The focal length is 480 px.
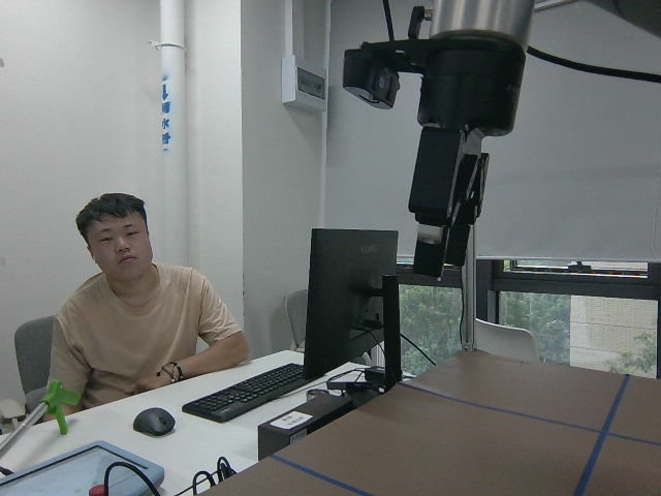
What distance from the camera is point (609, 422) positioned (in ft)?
2.787

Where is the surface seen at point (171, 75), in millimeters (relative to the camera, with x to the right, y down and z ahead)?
(-806, -885, 2435)

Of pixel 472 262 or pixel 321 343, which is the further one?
pixel 472 262

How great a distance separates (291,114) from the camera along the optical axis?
267.7 cm

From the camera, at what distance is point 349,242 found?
1121mm

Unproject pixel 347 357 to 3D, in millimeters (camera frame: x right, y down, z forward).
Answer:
(41, 256, 1145)

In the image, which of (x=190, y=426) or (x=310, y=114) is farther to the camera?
(x=310, y=114)

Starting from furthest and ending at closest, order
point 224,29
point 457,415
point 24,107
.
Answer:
point 224,29, point 24,107, point 457,415

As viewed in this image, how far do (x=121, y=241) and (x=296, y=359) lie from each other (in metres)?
0.697

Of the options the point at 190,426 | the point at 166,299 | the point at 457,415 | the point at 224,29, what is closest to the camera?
the point at 457,415

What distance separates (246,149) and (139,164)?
643 millimetres

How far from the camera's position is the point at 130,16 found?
8.392ft

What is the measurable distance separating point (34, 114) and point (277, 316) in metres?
1.506

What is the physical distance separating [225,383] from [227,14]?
187.2 cm

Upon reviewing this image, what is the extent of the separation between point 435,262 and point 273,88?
2403 millimetres

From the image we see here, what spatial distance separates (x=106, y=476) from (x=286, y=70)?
7.797 ft

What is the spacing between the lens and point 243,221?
238.0cm

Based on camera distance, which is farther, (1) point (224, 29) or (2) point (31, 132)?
(1) point (224, 29)

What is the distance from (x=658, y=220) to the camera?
6.651 ft

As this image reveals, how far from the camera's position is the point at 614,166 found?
210.9cm

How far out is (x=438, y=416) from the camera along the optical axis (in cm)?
87.7

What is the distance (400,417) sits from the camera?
877mm

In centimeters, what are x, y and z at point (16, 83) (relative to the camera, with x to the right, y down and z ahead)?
(-141.7, -75.2, 214.8)
